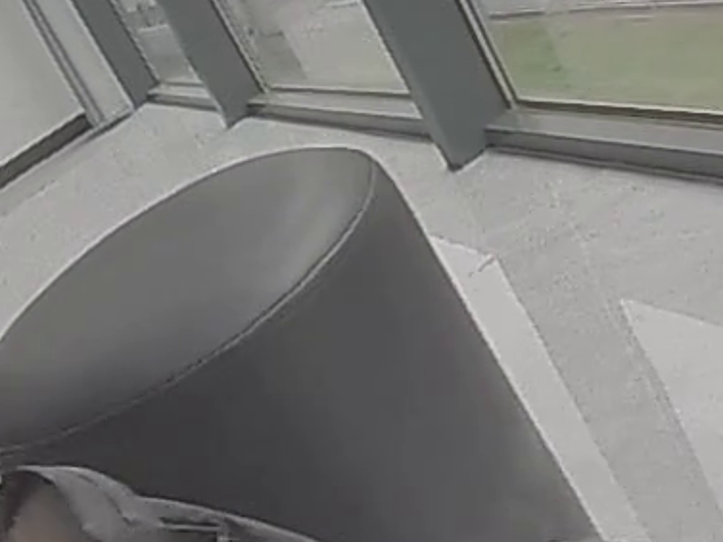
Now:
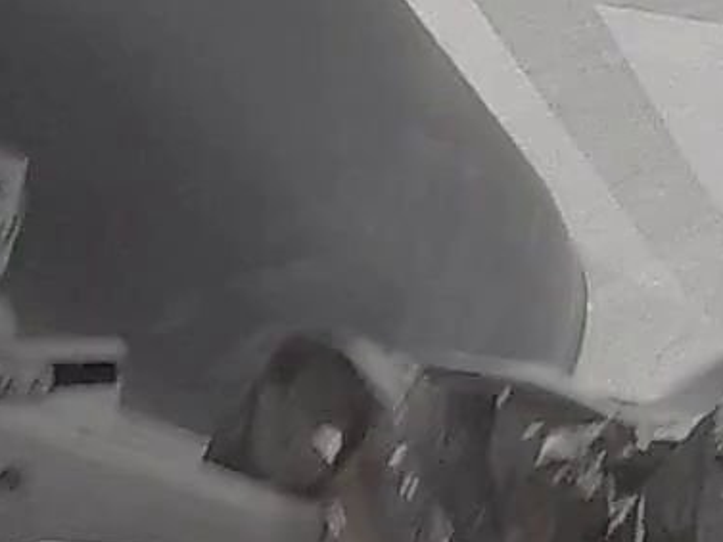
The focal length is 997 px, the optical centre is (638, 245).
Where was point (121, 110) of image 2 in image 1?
[297, 470]
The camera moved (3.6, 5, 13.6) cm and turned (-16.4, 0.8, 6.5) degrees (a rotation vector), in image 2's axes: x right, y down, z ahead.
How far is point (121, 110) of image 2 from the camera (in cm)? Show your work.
Same point in image 1: (297, 470)
Lens distortion: too large to triangulate
Depth by eye: about 39.9 cm
